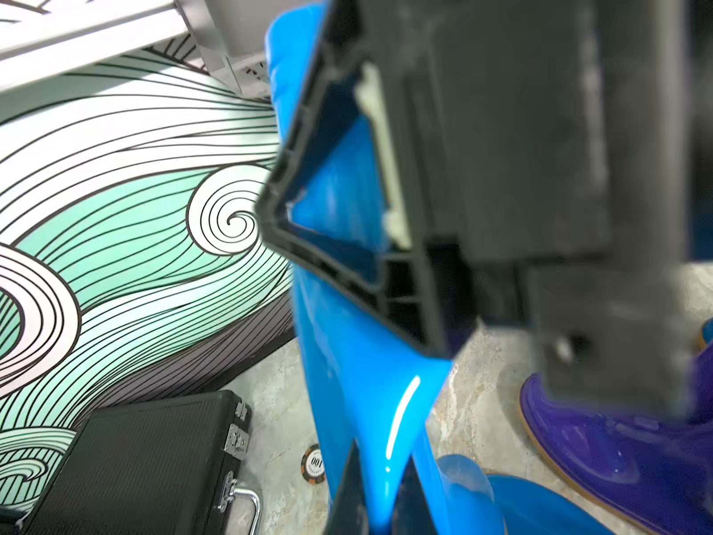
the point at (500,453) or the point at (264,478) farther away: The point at (264,478)
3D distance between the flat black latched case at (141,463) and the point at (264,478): 0.13m
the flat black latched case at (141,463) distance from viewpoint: 0.35m
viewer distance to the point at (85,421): 0.41m
